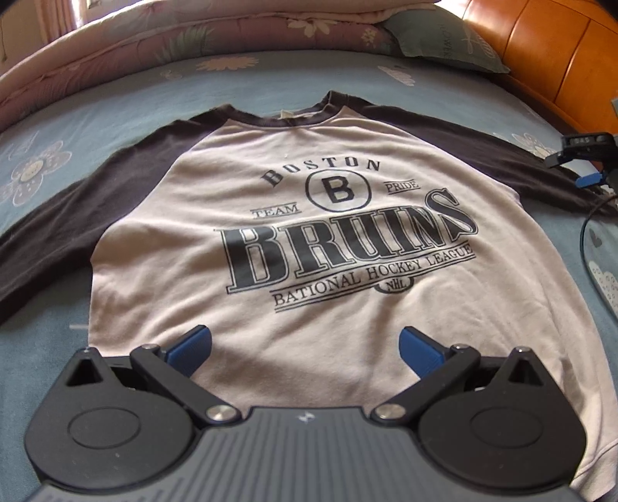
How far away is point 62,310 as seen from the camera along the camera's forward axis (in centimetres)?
16.5

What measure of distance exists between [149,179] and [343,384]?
261 millimetres

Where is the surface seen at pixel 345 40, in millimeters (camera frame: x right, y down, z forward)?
(111, -654, 662)

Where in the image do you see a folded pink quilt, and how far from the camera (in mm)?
[154, 42], 528 mm

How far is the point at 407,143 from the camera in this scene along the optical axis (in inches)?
12.70

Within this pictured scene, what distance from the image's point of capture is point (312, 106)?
1.230ft

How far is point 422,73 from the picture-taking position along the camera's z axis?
0.61m

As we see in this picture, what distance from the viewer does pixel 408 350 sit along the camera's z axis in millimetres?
127

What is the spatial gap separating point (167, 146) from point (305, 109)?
19.9 cm

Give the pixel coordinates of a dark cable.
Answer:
(581, 247)

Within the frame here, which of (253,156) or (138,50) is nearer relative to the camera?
(253,156)

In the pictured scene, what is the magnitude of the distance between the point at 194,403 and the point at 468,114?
2.022 feet

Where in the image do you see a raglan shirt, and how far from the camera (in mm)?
(309, 247), 216 mm

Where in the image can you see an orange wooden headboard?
(548, 53)

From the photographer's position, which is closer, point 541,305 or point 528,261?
point 541,305

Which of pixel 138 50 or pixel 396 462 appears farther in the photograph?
pixel 138 50

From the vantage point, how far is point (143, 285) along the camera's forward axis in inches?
7.27

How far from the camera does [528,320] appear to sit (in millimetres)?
185

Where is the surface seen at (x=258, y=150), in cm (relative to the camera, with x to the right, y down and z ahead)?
(-5.4, -12.4, 30.1)

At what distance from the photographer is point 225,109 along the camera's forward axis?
33.2cm

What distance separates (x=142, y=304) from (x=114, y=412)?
143 millimetres
